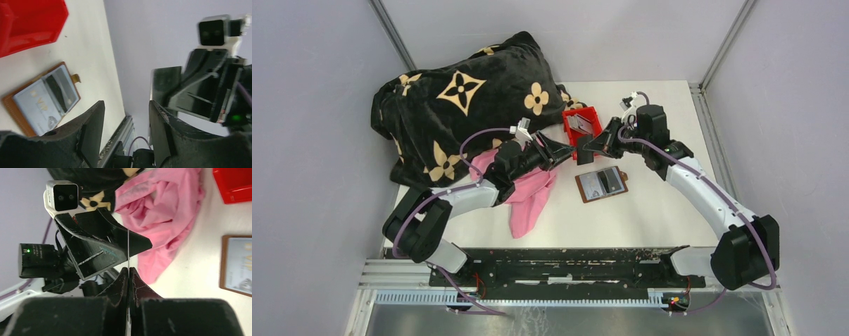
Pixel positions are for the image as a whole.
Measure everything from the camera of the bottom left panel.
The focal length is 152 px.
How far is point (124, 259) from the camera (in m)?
0.174
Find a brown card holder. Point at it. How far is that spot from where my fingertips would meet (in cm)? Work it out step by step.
Where the fingertips would meet: pixel (128, 269), depth ≈ 15.0 cm
Brown card holder: pixel (250, 266), depth ≈ 24.7 cm
Forward = object depth - fingertip depth = 24.7 - 15.0 = 9.7 cm
Right of the fingertips ≈ 20.0 cm
Down from the fingertips ≈ 0.6 cm
Total distance = √(forward² + right² + down²) = √(9.7² + 20.0² + 0.6²) = 22.2 cm
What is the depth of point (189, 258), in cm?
34.9
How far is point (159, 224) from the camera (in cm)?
35.9
